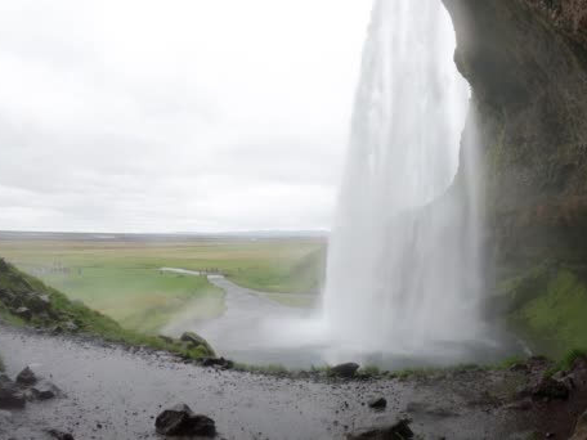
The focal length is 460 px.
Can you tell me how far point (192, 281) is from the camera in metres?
64.1

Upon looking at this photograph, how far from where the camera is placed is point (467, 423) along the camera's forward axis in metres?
11.0

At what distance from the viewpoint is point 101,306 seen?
1762 inches

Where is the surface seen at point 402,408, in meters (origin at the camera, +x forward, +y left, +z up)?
(12.66, -3.03, -5.25)

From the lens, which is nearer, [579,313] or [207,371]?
[207,371]

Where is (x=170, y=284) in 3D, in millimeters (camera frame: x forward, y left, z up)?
(59158, 15207, -8121)

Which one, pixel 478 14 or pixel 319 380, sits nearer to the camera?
pixel 319 380

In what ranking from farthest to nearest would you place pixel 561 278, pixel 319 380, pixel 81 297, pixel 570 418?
pixel 81 297 > pixel 561 278 > pixel 319 380 > pixel 570 418

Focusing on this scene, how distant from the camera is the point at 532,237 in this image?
30.5 m

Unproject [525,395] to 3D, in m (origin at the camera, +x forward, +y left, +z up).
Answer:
(12.15, -6.34, -4.80)

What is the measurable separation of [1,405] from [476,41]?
27281mm

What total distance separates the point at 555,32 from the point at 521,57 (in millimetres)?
6786

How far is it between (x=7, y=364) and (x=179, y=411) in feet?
26.3

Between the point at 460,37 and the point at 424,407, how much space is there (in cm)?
2430

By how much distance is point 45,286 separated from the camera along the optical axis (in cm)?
3156

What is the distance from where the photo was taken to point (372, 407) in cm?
1280

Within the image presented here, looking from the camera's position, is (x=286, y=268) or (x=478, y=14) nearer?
(x=478, y=14)

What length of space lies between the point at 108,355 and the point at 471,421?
1386 centimetres

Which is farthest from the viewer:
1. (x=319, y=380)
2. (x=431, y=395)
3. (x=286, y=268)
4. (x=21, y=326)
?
(x=286, y=268)

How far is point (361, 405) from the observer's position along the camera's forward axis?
13.1 meters

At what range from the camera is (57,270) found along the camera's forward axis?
72.4 m

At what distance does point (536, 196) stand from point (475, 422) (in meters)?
22.2

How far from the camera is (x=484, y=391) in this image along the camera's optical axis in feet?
44.8
